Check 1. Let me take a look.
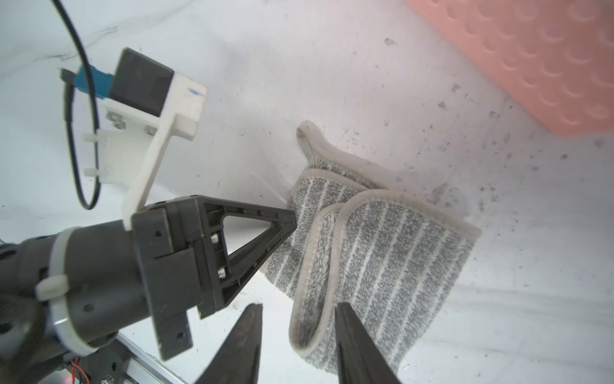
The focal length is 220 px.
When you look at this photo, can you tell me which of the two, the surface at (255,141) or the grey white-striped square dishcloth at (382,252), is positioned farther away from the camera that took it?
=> I'd go with the surface at (255,141).
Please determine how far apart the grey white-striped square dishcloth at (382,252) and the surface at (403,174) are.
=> Close to 2.3 inches.
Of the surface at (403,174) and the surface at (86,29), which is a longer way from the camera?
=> I think the surface at (86,29).
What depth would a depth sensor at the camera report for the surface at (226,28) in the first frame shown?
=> About 7.8 inches.
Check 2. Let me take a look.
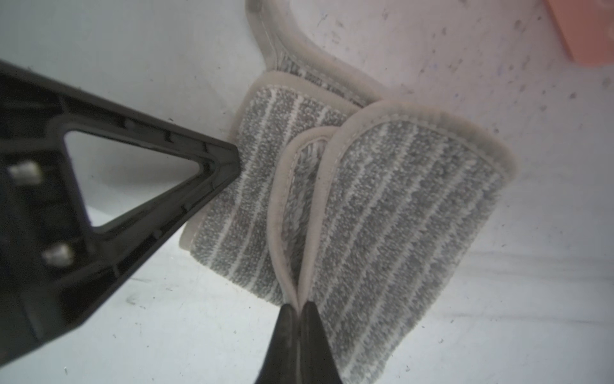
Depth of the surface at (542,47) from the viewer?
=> Around 4.4 inches.
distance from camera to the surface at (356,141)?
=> I'd estimate 4.1 inches.
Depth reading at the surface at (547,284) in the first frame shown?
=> Approximately 5.9 inches.
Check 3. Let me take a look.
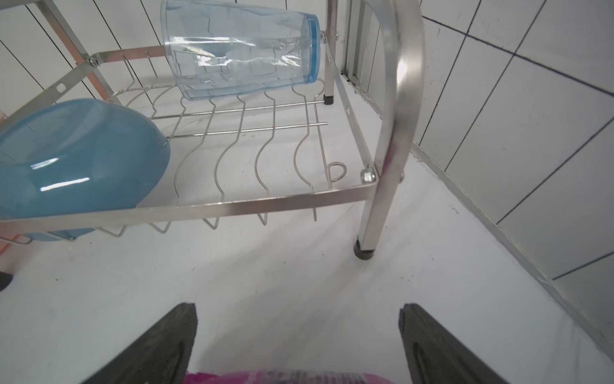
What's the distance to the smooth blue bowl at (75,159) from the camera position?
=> It's 5.4 inches away.
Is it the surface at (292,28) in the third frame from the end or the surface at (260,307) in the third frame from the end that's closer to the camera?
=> The closer one is the surface at (260,307) in the third frame from the end.
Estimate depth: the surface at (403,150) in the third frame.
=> Approximately 4.1 inches.
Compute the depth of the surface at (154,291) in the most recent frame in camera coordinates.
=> I'd say 6.8 inches.
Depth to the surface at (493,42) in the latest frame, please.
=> Its depth is about 7.8 inches.
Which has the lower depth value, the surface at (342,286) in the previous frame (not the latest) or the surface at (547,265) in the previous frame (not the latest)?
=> Pretty sure it's the surface at (342,286) in the previous frame (not the latest).
